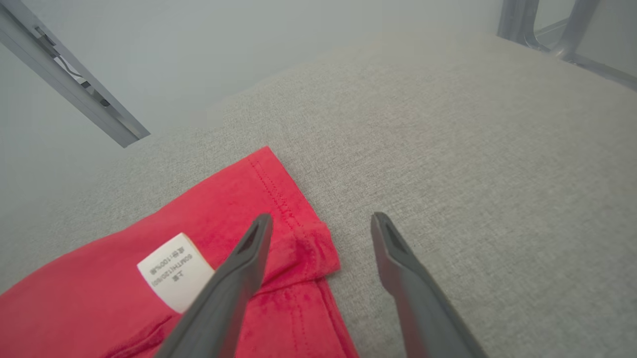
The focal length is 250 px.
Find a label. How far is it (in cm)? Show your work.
Pixel: (174, 270)
Opposite edges: (155, 292), (202, 255)
Apparent size = sqrt((202 - 155)**2 + (292 - 255)**2) = 60 px
True size ~ 2.5 cm
Distance from the camera = focal length * true size / apparent size = 250 * 2.5 / 60 = 10.4 cm
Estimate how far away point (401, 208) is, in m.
0.138
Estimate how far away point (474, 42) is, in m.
0.223
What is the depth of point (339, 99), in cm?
21.9
